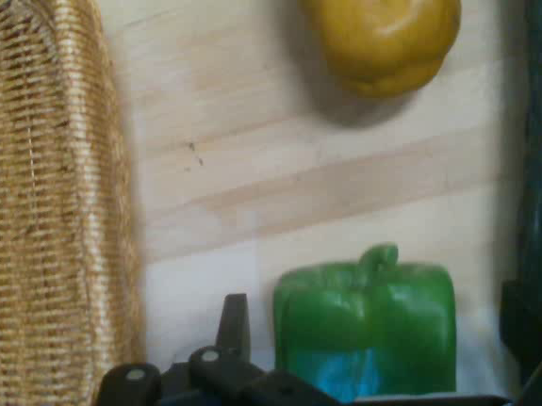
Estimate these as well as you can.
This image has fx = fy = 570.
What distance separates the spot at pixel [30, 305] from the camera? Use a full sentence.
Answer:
The distance between the lens and the spot at pixel [30, 305] is 10.5 inches.
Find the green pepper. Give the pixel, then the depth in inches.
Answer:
[366, 319], 7.5 inches
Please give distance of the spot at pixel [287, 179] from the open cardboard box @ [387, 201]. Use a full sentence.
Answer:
I don't see an open cardboard box.
